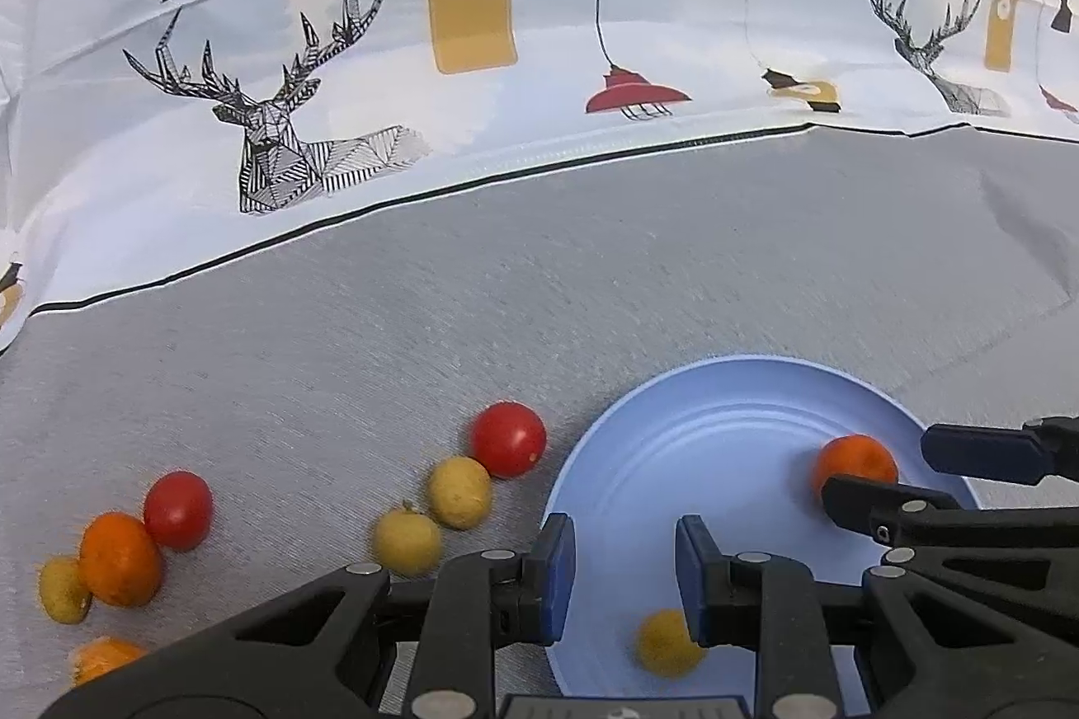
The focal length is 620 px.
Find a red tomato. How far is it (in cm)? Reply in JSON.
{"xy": [506, 440], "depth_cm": 23.8}
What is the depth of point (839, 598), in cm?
9.4
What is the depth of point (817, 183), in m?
0.382
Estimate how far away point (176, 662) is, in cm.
5.6
